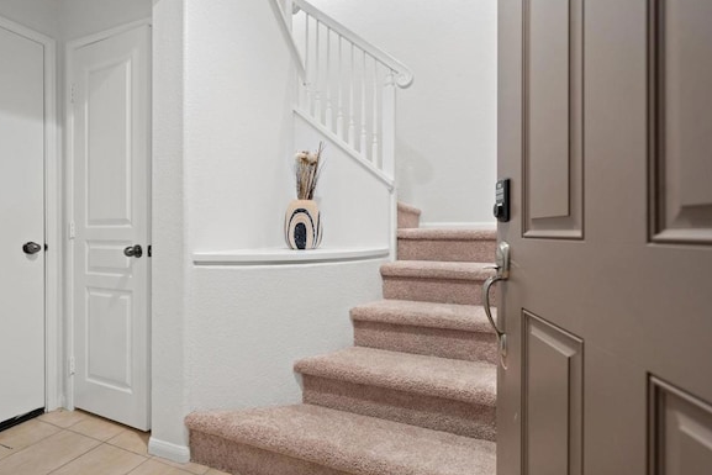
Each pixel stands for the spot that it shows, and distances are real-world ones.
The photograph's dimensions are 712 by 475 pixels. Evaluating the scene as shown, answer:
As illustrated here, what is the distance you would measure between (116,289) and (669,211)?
2265 millimetres

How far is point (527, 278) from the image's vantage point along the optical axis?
72cm

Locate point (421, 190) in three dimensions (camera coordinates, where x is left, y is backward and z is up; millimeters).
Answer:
(-596, -3442, 430)

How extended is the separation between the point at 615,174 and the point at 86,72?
2.58 meters

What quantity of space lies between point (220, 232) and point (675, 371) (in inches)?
67.3

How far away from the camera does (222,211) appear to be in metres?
1.79

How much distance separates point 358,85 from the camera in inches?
140

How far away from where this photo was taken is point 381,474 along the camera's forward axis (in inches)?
50.2

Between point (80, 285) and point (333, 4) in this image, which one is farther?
point (333, 4)

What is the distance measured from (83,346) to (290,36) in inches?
86.0

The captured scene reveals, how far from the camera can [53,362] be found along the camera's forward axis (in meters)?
2.14

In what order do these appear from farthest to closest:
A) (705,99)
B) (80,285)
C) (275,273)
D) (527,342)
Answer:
(80,285) > (275,273) > (527,342) > (705,99)

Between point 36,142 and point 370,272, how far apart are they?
77.9 inches

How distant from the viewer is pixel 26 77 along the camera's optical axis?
2.03 m

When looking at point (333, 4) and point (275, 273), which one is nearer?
point (275, 273)

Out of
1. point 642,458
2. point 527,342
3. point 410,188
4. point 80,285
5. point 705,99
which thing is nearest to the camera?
point 705,99

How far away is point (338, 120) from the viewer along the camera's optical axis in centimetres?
246

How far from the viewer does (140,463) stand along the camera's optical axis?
162 cm

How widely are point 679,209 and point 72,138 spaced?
8.80ft

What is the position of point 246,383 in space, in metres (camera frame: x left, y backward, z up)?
(0.49, -1.70, -0.65)

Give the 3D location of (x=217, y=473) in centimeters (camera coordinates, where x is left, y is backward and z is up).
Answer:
(57, -156, -97)

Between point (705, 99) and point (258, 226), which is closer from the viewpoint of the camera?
point (705, 99)

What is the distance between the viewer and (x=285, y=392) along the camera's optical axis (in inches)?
69.6
